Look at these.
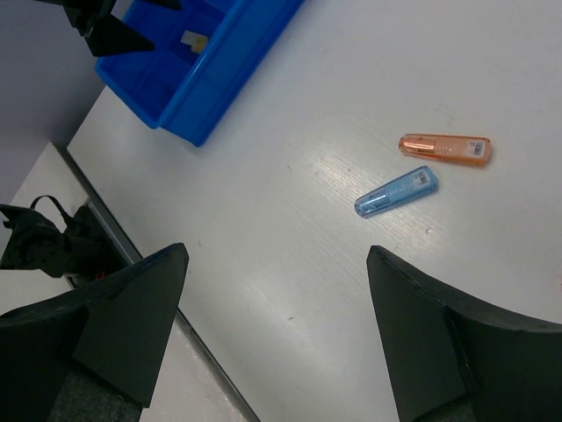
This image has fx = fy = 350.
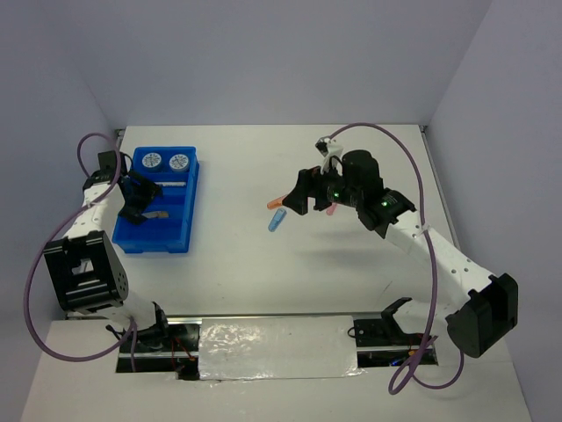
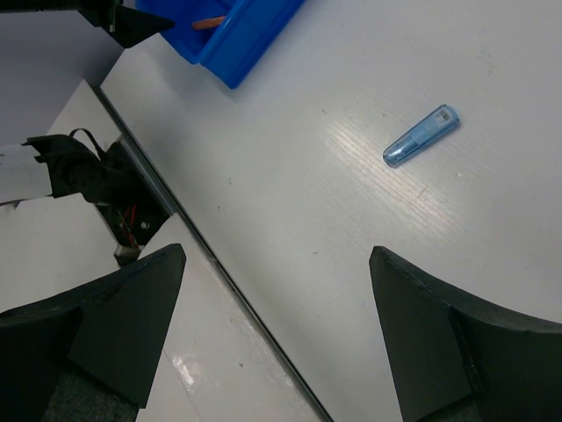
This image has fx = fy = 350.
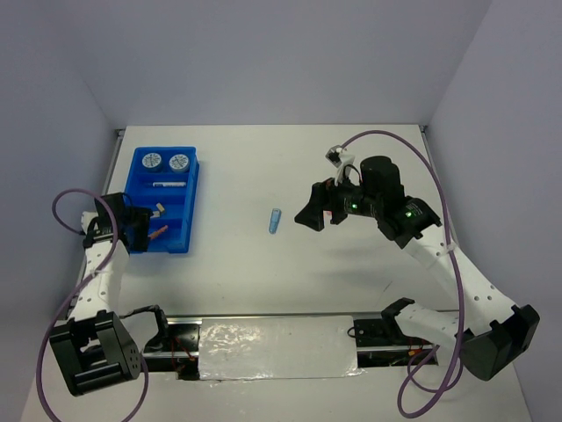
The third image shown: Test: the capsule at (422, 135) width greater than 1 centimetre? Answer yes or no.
Yes.
